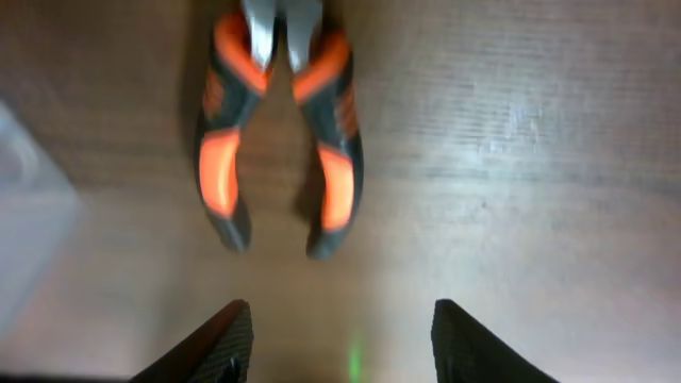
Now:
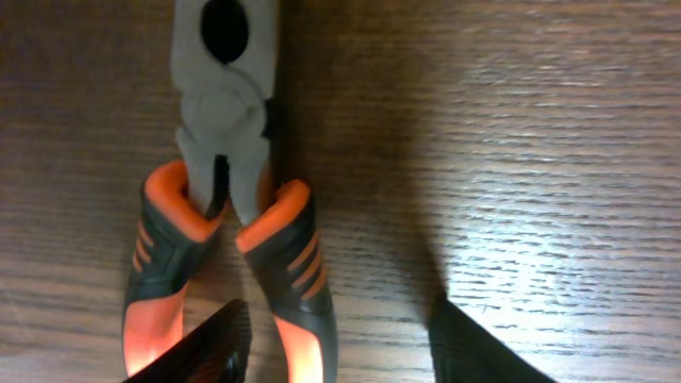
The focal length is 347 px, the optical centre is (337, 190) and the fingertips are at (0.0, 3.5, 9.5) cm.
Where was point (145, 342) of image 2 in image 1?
[218, 171]
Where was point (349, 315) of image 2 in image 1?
[371, 154]
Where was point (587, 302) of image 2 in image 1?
[558, 140]
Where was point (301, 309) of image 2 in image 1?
[343, 143]
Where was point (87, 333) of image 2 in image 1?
[154, 173]
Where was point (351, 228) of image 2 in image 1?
[378, 78]
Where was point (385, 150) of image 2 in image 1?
[413, 8]
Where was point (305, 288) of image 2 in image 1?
[345, 130]
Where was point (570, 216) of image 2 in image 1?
[561, 68]
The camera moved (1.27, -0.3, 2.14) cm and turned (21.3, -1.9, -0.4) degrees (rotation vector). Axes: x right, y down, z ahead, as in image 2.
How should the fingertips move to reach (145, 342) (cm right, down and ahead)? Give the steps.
Same point in image 1: (218, 171)
Lens distortion: small
Corrected for the turn = (218, 171) rotated by (-21.3, 1.9, 0.4) degrees = (225, 302)
Disparity in x = 225 - 145 = 80 px
Pixels from centre = 225 - 337 = -112 px
Depth = (focal length * move right - pixels from centre * move ahead) / disparity = (347 * 1.27 - (-112) * 2.14) / 80 = (440.69 - (-239.68)) / 80 = 680.37 / 80 = 8.5 cm
Right of the camera = (x - centre x) * depth / focal length = (145 - 337) * 8.5 / 347 = -4.7 cm
Down from the camera = (y - centre y) * depth / focal length = (342 - 190) * 8.5 / 347 = 3.7 cm
Offset = (right, down, depth) - fingertips = (-4.7, 3.7, 8.5) - (0.0, 3.5, 9.5) = (-4.7, 0.2, -1.0) cm
Between the fingers? maybe
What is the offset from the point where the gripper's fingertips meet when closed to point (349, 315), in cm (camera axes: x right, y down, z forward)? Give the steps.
Same point in image 1: (371, 154)
Lens distortion: small
Corrected for the turn = (371, 154) rotated by (-21.3, 1.9, 0.4) degrees = (384, 286)
Disparity in x = 384 - 349 = 35 px
Pixels from centre = 384 - 337 = 47 px
Depth = (focal length * move right - pixels from centre * move ahead) / disparity = (347 * 1.27 - 47 * 2.14) / 35 = (440.69 - 100.58) / 35 = 340.11 / 35 = 9.7 cm
Right of the camera = (x - centre x) * depth / focal length = (349 - 337) * 9.7 / 347 = 0.3 cm
Down from the camera = (y - centre y) * depth / focal length = (315 - 190) * 9.7 / 347 = 3.5 cm
Offset = (right, down, depth) - fingertips = (0.3, 3.5, 9.7) - (0.0, 3.5, 9.5) = (0.3, 0.0, 0.2) cm
Between the fingers? yes
